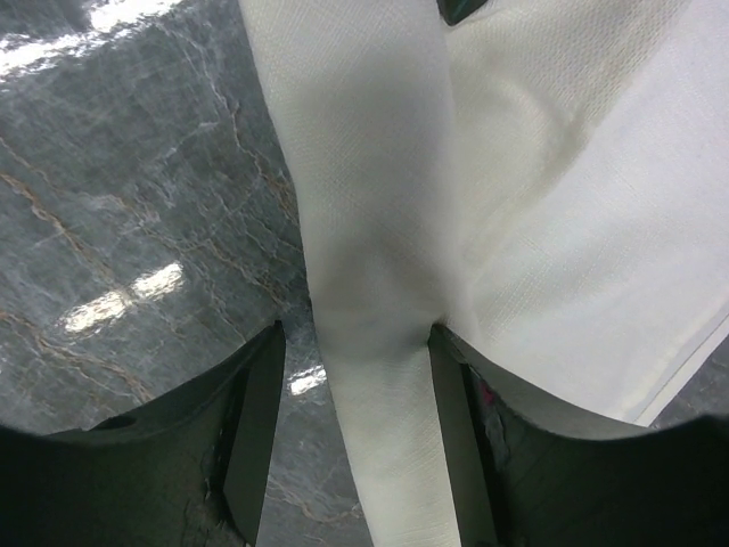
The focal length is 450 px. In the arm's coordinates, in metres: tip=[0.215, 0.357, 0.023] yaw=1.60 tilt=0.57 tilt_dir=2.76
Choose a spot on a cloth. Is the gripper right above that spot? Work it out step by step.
Cloth: at (509, 173)
Where the gripper would land: (354, 331)
Offset right in the image ≈ 0.056 m
Offset up in the image ≈ 0.050 m
Image right, in the arm's axes = (cos(yaw), sin(yaw)) = (cos(1.60), sin(1.60)) = (-0.029, 1.000)
Image up, in the arm's axes = (-sin(yaw), cos(yaw)) = (-1.000, -0.029)
Move = offset right * image right + offset up * image up = 0.056 * (-0.029, 1.000) + 0.050 * (-1.000, -0.029) = (-0.052, 0.055) m
New position = tip + move = (0.215, 0.357) + (-0.052, 0.055) = (0.163, 0.412) m
Distance to move = sqrt((-0.052)^2 + 0.055^2) = 0.076 m
Lined up (within 0.02 m)? 0.076 >= 0.02, so no
